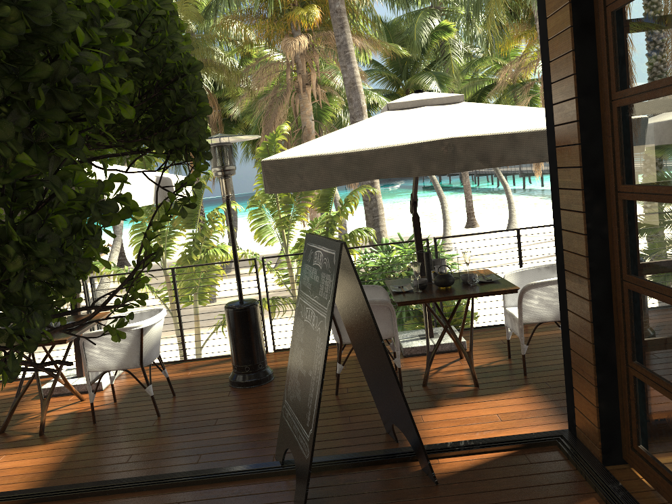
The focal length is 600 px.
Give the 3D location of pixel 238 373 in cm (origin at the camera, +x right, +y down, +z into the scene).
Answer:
(-85, 105, 524)

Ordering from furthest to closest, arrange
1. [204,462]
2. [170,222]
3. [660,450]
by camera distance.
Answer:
1. [170,222]
2. [204,462]
3. [660,450]

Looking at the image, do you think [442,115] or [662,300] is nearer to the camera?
[662,300]

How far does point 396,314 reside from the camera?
10.3 m

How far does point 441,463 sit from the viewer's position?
352cm

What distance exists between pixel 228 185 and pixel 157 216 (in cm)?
652

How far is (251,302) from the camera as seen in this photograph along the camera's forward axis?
17.1ft

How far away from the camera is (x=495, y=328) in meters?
6.14

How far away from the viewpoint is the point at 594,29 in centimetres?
300

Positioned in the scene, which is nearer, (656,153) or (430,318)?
(656,153)

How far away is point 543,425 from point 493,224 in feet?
114

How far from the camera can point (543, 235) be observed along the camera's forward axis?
2744 centimetres

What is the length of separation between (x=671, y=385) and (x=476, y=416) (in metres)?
1.59

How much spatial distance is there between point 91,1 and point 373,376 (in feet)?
10.7

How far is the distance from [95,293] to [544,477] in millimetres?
4679

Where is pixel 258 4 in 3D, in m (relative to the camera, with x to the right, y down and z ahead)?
(-1.73, -5.52, 13.26)

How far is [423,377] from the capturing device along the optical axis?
15.7 ft

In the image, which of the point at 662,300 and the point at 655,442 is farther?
the point at 655,442

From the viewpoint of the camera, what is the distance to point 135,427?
4.59 metres

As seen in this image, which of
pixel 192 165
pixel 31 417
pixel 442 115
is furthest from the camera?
pixel 192 165

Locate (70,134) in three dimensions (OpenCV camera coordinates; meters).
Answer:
(-0.28, -0.12, 0.63)

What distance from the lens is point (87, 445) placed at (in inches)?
172

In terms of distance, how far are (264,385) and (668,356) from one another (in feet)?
10.9
